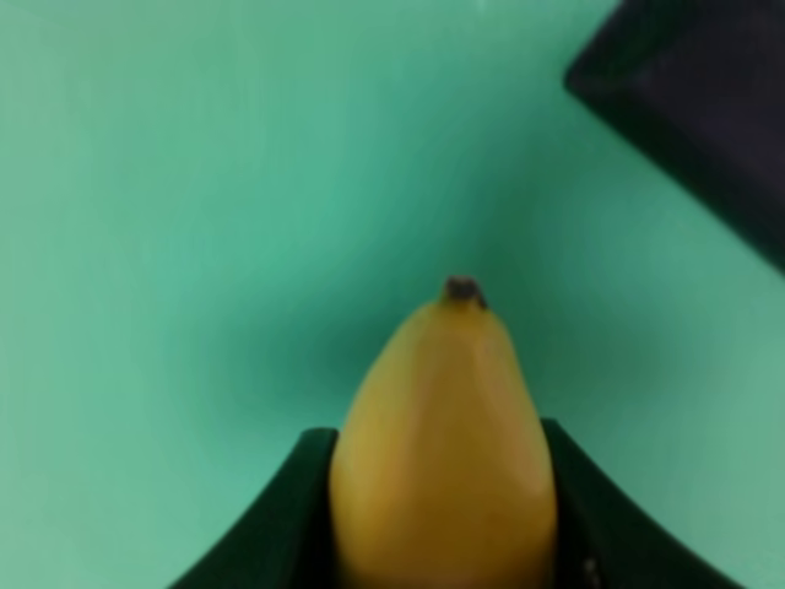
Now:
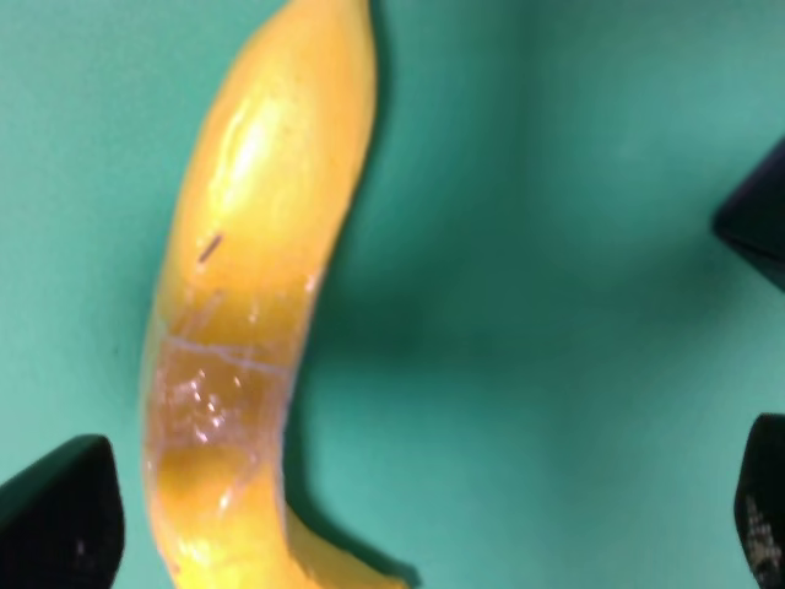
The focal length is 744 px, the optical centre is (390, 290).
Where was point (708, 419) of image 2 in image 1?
[586, 273]
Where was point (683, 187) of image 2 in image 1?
[542, 48]
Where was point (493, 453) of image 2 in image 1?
[396, 290]
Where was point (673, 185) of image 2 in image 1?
[533, 47]
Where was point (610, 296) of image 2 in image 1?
[488, 146]
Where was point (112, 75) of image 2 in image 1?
out of view
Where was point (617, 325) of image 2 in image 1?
[497, 174]
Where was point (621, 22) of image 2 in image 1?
out of view
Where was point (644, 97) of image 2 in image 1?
out of view
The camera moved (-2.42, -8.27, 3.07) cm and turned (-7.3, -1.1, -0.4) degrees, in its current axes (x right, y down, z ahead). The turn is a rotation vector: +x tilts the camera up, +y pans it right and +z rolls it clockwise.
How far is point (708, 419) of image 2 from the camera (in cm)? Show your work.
In image 1: (586, 273)
Lens distortion: small
Corrected for the turn = (586, 273) rotated by (7.3, 1.1, 0.4) degrees = (604, 178)
Shift in y = 178 − 419 = -241 px
Pixels from centre = 178 − 290 = -112 px
Depth = (focal length × move down − pixels from centre × move ahead) / shift = (744 × (-8.27) − (-112) × 3.07) / (-241) = (-6152.88 − (-343.84)) / (-241) = -5809.04 / (-241) = 24.1 cm
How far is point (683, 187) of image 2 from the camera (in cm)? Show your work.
In image 1: (542, 48)
Lens distortion: small
Corrected for the turn = (542, 48) rotated by (7.3, 1.1, 0.4) degrees = (567, -62)
Shift in y = -62 − 187 = -249 px
Pixels from centre = -62 − 290 = -352 px
Depth = (focal length × move down − pixels from centre × move ahead) / shift = (744 × (-8.27) − (-352) × 3.07) / (-249) = (-6152.88 − (-1080.64)) / (-249) = -5072.24 / (-249) = 20.4 cm
